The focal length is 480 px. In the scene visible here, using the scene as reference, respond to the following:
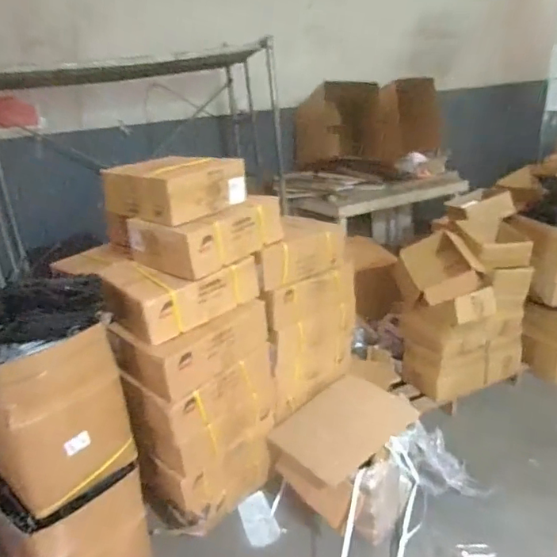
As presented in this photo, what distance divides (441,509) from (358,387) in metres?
0.539

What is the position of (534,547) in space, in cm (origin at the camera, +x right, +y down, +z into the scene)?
(91.3, 97.6, 180.6)

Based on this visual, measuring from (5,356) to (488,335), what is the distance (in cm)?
208.3

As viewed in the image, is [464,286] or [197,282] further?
[464,286]

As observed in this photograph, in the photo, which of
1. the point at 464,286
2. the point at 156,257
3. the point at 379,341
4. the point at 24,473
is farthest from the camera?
the point at 379,341

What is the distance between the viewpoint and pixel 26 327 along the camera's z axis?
1.322 m

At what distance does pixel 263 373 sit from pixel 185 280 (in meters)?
0.484

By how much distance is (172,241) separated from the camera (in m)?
1.550

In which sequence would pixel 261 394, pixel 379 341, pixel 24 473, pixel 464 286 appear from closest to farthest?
pixel 24 473, pixel 261 394, pixel 464 286, pixel 379 341

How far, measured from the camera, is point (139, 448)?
1.588 meters

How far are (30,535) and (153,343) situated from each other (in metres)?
0.685

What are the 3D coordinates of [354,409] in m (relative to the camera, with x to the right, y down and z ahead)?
(0.316, 0.565, 2.081)

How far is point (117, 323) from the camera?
1.504 metres

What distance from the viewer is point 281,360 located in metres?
1.861

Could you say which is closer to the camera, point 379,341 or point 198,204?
point 198,204

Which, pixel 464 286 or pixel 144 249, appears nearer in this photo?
pixel 144 249

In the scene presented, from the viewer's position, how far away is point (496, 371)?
98.82 inches

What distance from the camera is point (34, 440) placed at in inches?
52.64

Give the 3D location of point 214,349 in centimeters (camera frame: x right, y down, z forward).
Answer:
(-22.2, 24.0, 158.5)

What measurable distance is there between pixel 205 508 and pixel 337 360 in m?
0.793

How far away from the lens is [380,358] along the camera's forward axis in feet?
8.724

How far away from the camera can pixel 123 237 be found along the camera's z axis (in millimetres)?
1779

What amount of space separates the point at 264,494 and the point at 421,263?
56.28 inches
